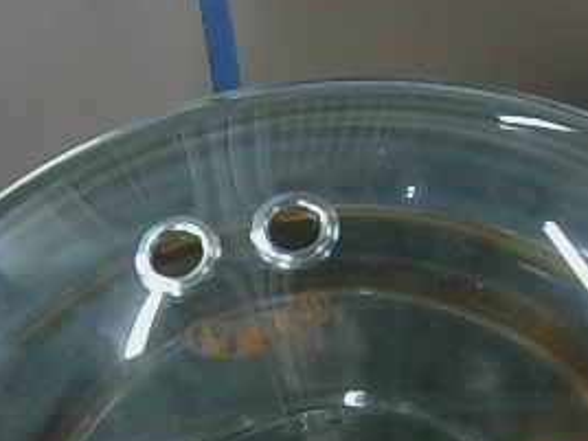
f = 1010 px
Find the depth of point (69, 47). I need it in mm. 361
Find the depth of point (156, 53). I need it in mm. 358
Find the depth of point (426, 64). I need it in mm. 350
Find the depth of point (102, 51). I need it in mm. 360
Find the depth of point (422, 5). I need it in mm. 354
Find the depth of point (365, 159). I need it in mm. 221
